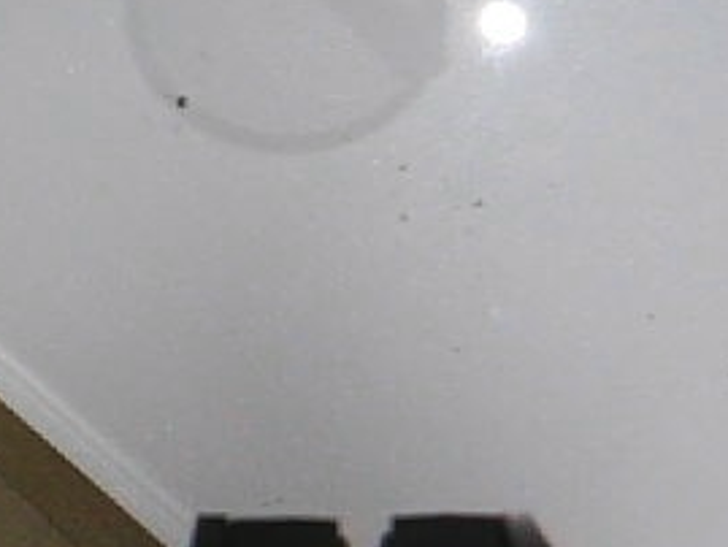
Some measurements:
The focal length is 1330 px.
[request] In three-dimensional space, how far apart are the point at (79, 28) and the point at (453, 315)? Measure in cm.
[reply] Best guess: 13.6 cm.
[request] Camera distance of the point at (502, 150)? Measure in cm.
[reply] That's 37.8 cm.
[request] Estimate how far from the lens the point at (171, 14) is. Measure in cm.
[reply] About 38.6 cm from the camera.
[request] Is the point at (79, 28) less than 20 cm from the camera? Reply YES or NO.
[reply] NO
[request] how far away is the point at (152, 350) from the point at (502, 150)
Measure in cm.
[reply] That's roughly 11.3 cm.
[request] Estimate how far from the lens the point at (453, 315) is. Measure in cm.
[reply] I'd estimate 35.9 cm.
